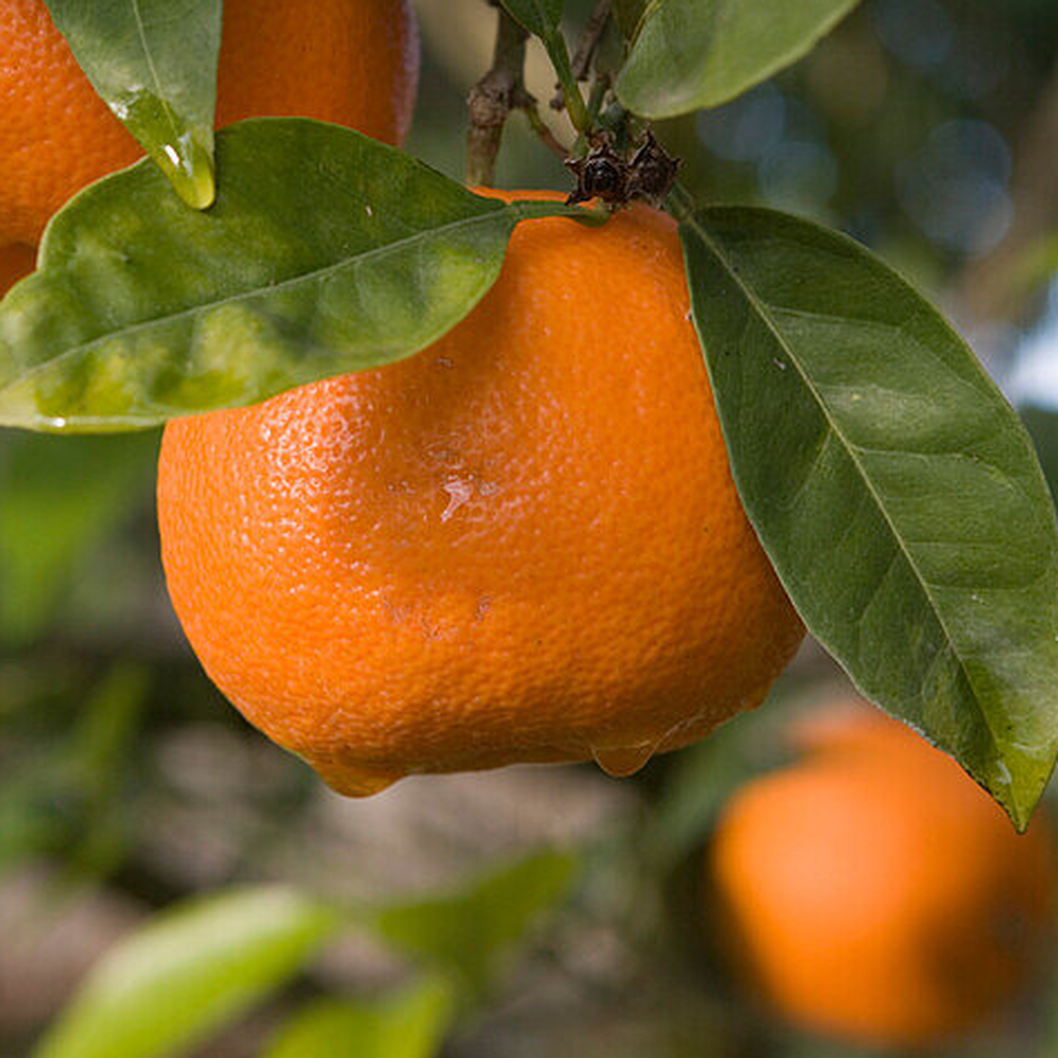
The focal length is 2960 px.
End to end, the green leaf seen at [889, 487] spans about 75mm.
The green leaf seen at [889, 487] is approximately 32mm in width.
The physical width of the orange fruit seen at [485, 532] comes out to 67mm.
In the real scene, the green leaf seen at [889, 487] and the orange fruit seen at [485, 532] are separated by 47mm, point to point.
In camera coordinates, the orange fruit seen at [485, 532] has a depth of 346mm.
